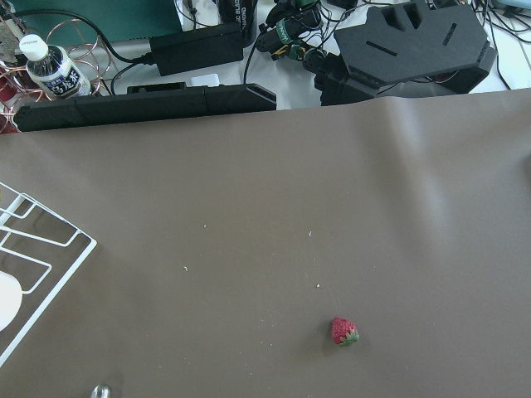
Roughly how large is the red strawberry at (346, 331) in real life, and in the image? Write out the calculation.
True span ~ 3.1 cm
Edge pixels: (332, 331), (358, 331)
Apparent span = 358 - 332 = 26 px
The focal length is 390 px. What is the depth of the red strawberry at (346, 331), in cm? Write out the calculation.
Distance from the camera = focal length * true span / apparent span = 390 * 3.1 / 26 = 46.5 cm
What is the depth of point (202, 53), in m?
0.716
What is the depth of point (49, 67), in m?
0.527
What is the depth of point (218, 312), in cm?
50.0
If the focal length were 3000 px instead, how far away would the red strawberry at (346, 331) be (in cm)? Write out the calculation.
Distance from the camera = focal length * true span / apparent span = 3000 * 3.1 / 26 = 357.7 cm
